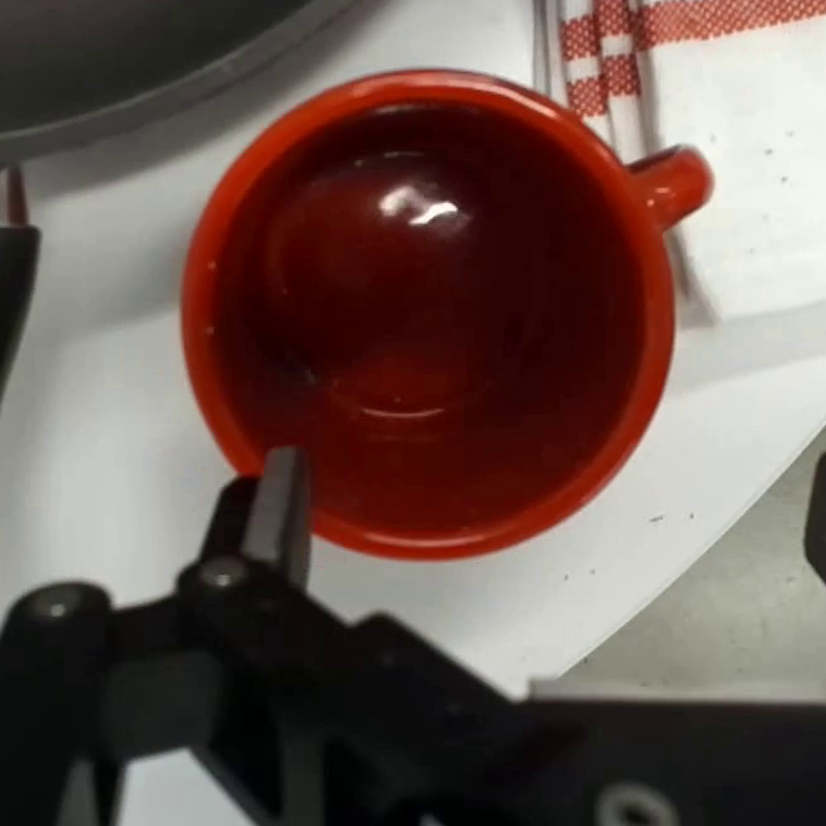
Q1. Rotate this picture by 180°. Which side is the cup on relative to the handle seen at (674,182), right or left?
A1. right

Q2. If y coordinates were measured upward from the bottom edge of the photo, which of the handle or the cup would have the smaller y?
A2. the cup

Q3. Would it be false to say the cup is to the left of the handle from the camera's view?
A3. no

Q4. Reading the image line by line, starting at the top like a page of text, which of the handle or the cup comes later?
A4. the cup

